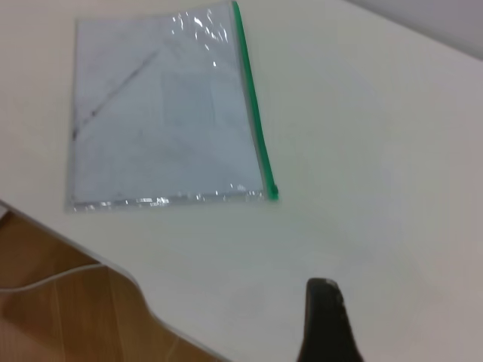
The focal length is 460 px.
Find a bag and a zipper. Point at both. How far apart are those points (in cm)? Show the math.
Bag: pixel (162, 113), depth ≈ 58.5 cm
Zipper: pixel (253, 113), depth ≈ 60.3 cm
Gap across the image ≈ 11.6 cm
Depth gap = 60.3 − 58.5 = 1.8 cm
Distance = √(gap across the image² + depth gap²) = √(11.6² + 1.8²) = 11.7 cm
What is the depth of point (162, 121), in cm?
57.9
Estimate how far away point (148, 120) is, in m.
0.577
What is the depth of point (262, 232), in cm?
51.6
